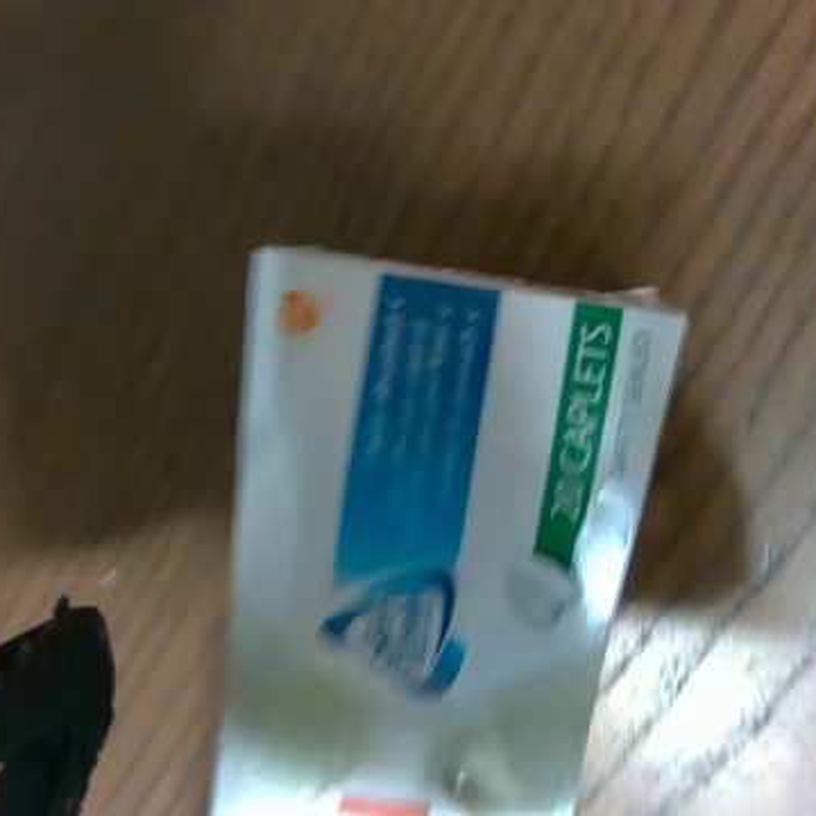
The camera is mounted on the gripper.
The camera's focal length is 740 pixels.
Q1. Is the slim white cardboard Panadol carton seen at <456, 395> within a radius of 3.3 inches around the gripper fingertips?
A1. yes

